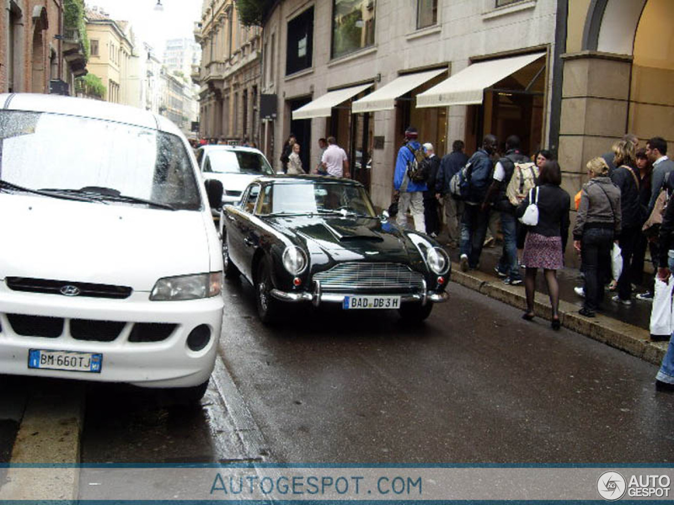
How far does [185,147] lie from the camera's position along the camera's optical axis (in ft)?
18.8

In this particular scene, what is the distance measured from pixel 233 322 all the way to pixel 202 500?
390 cm

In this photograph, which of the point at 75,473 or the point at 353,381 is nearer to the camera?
the point at 75,473

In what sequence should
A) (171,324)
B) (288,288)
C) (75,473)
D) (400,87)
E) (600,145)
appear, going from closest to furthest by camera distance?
(75,473)
(171,324)
(288,288)
(600,145)
(400,87)

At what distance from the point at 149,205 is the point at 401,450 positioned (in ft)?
7.47

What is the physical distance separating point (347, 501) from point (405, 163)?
9090mm

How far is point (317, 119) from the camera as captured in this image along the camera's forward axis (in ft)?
85.5

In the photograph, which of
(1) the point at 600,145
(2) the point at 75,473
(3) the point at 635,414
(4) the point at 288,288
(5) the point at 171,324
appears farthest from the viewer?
(1) the point at 600,145

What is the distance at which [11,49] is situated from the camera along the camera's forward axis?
21547 mm

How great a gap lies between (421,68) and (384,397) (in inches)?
512

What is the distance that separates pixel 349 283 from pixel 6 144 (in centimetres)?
314

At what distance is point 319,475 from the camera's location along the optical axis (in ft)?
12.8

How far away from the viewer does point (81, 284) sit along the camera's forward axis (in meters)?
4.03

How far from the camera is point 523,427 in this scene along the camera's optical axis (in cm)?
482

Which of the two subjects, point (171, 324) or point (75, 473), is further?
point (171, 324)

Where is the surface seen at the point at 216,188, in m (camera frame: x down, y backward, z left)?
(-0.54, -6.22, 1.02)

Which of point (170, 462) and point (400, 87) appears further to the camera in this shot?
point (400, 87)

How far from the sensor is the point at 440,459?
4207 millimetres

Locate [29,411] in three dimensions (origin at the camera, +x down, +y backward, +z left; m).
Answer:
(0.92, -4.25, 1.78)

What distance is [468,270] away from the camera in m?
10.5

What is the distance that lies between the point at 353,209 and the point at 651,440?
14.5ft

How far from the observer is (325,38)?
81.3ft

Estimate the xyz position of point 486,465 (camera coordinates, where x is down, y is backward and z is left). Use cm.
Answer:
(121, -415, -85)
